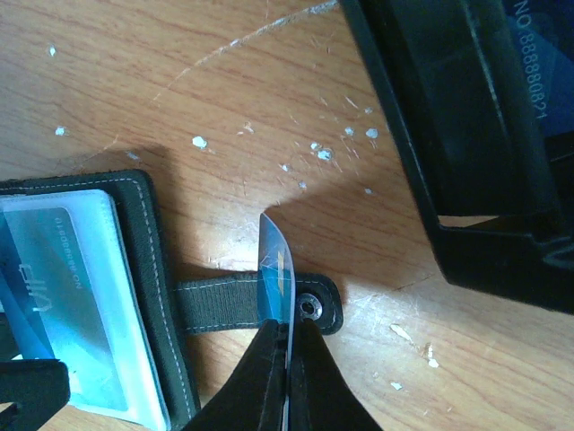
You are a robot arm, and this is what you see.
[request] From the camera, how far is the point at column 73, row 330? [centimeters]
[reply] 13.7 cm
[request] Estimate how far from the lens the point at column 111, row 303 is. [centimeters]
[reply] 12.7 cm
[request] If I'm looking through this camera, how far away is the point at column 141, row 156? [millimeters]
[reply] 123 mm
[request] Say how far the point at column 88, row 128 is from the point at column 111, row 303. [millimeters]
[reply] 64 mm
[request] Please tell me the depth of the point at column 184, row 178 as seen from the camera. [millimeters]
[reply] 121 mm
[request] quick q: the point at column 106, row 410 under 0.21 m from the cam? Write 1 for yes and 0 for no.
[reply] 1
